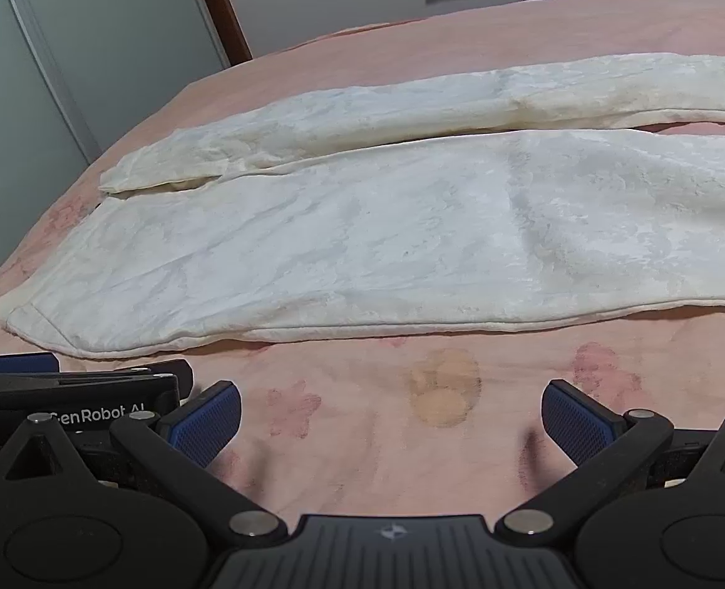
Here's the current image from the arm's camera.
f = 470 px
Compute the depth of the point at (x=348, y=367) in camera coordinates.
9.4 in.
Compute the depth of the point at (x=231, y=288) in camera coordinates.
12.1 in.
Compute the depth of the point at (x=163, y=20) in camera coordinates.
50.8 in.
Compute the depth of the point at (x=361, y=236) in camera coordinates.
12.2 in.
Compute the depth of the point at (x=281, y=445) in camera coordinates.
8.6 in.
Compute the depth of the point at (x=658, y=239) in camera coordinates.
8.8 in.
